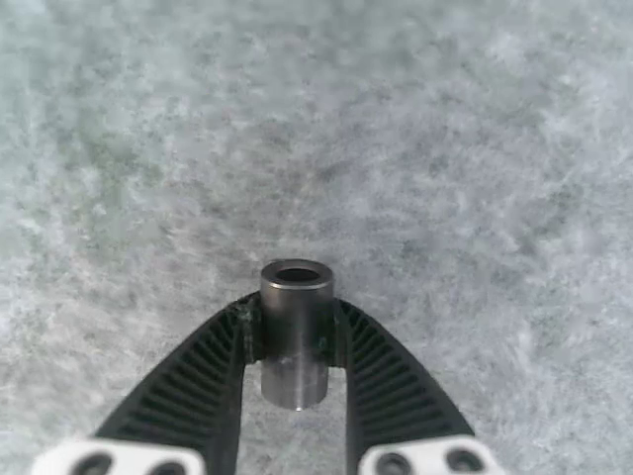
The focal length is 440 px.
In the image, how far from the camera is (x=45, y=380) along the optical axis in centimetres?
13.6

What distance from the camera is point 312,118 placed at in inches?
4.67

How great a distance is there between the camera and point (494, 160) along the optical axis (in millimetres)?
120

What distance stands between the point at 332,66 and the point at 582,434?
0.134m

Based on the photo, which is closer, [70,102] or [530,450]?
[70,102]

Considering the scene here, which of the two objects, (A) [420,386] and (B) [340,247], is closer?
(A) [420,386]

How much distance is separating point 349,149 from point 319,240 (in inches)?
1.04

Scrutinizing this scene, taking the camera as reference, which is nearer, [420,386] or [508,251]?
[420,386]

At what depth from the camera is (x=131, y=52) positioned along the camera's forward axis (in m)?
0.116

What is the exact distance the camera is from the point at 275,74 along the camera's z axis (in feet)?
0.381

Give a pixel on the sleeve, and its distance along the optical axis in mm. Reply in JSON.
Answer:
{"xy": [296, 342], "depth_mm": 112}

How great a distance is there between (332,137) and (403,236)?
3.4cm

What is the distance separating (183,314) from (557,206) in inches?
4.33

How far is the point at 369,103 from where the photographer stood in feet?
0.386

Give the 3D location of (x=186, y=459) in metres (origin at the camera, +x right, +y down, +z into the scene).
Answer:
(-0.023, 0.037, 0.074)

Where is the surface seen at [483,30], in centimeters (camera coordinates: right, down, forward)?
(4.0, -5.3, 11.3)

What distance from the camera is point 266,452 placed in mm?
140

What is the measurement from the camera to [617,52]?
0.113m
